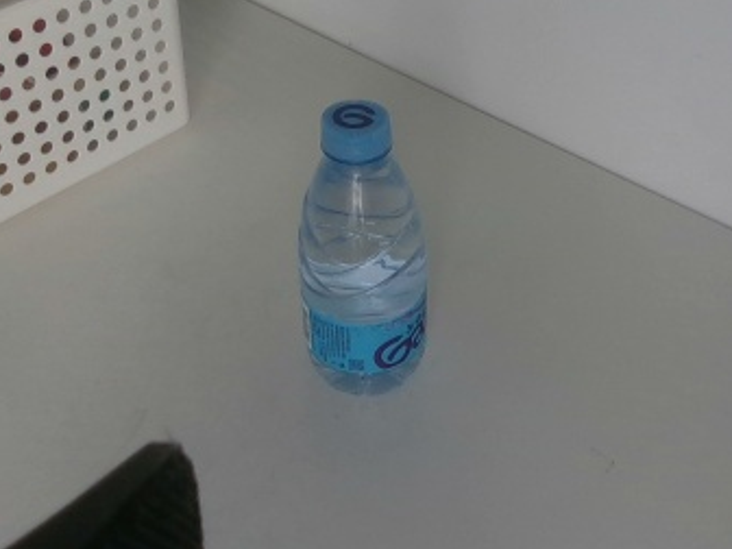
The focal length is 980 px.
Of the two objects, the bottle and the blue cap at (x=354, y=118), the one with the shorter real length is the blue cap.
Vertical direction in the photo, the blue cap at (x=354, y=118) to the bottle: down.
